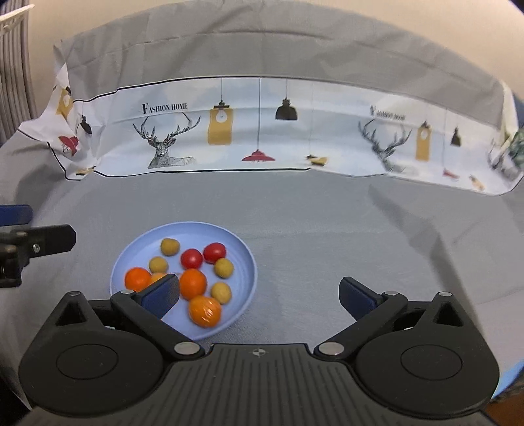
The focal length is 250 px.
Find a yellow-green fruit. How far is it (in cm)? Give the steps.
Position in the image: (221, 290)
Edges: (213, 285), (230, 299)
Span in the image = √((230 − 213)² + (299 − 285)²) = 22 px
Physical span ≈ 2.8 cm
Distance from the camera = focal length × physical span ÷ span in the image = 250 × 2.8 ÷ 22 = 31.8 cm
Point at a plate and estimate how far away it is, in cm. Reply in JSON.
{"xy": [192, 234], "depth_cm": 38.0}
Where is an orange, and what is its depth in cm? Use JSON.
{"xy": [204, 309], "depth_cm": 25.9}
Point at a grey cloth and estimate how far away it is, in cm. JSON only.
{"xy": [197, 37], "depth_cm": 49.3}
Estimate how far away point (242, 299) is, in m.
0.30
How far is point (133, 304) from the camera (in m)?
0.08
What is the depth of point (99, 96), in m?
0.53
